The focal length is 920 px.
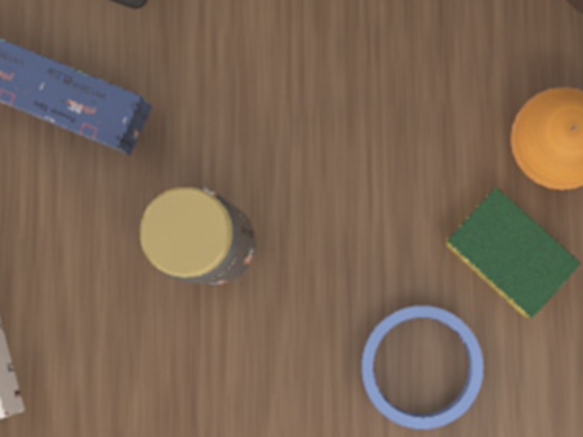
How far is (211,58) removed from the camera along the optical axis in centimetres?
75.7

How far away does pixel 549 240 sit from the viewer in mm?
686

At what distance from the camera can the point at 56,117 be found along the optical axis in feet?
2.380

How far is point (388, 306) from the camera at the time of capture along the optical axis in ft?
2.377

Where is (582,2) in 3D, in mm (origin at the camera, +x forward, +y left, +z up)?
(709, -230, 172)

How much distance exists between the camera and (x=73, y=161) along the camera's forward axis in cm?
76.0

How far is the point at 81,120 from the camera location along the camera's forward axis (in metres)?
0.723

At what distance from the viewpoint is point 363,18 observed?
749 mm

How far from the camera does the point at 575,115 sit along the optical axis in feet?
2.147

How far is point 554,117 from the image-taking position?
0.657 metres
